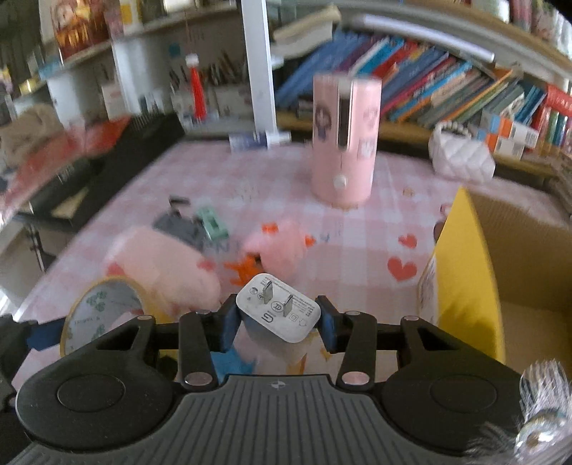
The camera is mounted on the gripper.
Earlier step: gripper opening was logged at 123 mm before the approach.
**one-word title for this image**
Gripper

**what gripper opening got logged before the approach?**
The gripper opening was logged at 123 mm.

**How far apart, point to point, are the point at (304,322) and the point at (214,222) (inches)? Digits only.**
9.0

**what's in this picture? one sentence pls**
A black robot gripper holds a small white object over a table with a heart-patterned cloth, with a pink container, soft toys and a yellow box around it and shelves of books behind.

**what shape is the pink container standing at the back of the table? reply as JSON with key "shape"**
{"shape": "cylinder"}

